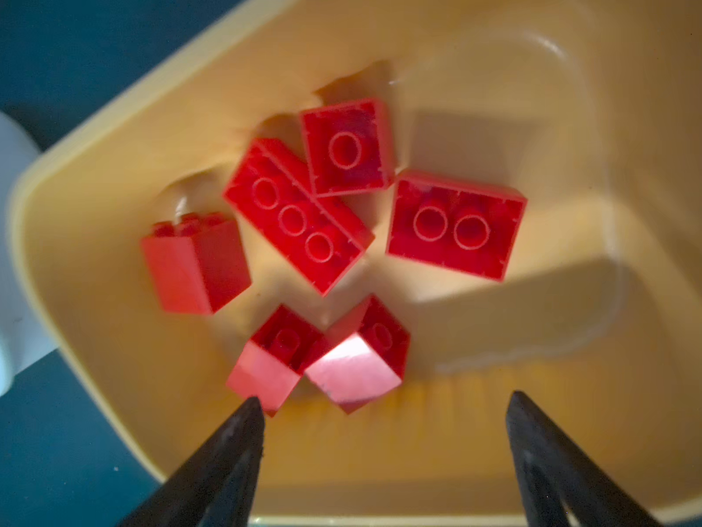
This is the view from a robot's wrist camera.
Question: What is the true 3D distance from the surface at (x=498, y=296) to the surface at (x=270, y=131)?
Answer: 130 mm

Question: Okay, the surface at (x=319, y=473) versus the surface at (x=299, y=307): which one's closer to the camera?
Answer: the surface at (x=319, y=473)

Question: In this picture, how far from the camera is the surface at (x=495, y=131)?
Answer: 117 mm

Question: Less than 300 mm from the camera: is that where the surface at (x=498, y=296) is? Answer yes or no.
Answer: yes

